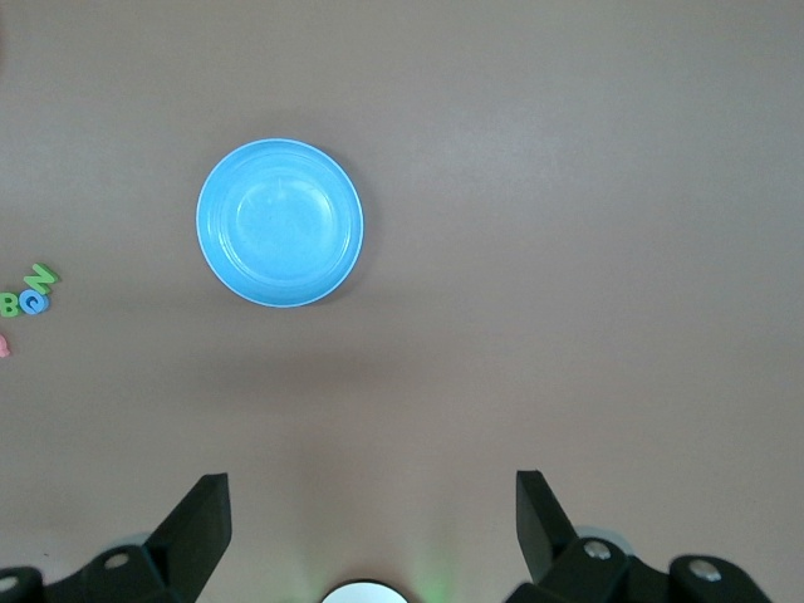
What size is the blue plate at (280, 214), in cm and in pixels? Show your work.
Real span: about 19.7 cm
Edges: (280, 140), (280, 307)
Span in pixels = 307 - 140 = 167 px
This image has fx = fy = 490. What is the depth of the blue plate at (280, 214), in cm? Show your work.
Distance from the camera = focal length * real span / span in pixels = 490 * 19.7 / 167 = 57.8 cm
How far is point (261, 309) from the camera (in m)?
0.619
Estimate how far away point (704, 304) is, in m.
0.607
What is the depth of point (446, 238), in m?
0.598
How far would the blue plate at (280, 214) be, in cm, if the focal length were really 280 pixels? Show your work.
Distance from the camera = focal length * real span / span in pixels = 280 * 19.7 / 167 = 33.0 cm
